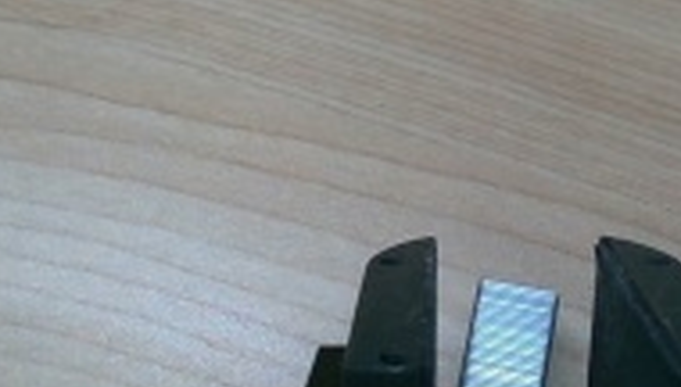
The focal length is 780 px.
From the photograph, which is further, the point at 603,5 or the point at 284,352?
the point at 603,5

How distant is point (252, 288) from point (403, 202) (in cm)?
3.0

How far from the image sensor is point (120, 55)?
0.16 m

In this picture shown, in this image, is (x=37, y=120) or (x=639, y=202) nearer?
(x=639, y=202)

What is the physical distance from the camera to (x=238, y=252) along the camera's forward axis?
138 mm

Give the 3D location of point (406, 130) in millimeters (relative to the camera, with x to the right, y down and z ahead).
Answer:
(13, -11, 145)

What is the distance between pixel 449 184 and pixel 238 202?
3.8cm

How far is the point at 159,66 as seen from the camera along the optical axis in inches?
6.27

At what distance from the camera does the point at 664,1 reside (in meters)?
0.15

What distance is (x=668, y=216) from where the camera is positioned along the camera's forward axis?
13.0cm

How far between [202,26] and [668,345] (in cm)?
11.8

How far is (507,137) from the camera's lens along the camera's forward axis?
14.1cm

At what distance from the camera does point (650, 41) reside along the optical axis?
14.7 centimetres

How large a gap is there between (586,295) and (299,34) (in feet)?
0.25

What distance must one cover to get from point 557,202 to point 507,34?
38 millimetres

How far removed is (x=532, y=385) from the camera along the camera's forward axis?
0.11 metres

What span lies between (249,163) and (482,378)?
0.196 ft

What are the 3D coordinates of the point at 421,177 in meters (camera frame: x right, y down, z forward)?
(0.015, -0.003, 0.140)

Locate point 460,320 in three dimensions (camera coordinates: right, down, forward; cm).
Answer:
(2.0, 2.1, 12.6)

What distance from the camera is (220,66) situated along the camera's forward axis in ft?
0.52

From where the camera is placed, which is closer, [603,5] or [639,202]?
[639,202]
